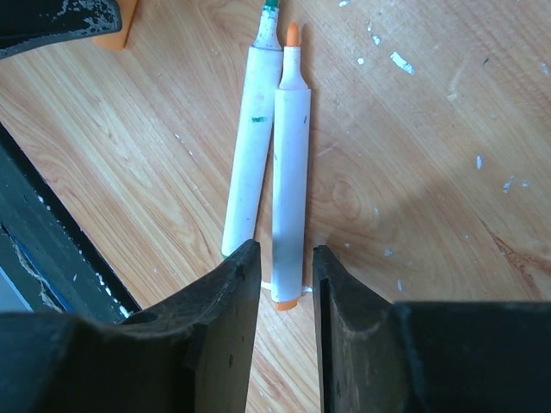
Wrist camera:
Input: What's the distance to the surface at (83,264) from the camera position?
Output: 0.261 metres or so.
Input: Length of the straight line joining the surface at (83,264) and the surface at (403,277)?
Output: Approximately 0.220 metres.
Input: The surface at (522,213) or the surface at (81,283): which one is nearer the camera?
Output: The surface at (522,213) sits closer.
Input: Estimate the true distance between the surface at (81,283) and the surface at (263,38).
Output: approx 0.229 metres
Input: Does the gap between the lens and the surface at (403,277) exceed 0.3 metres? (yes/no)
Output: No.
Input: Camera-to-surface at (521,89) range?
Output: Depth: 0.096 metres.
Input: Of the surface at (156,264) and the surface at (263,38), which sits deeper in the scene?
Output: Looks like the surface at (156,264).
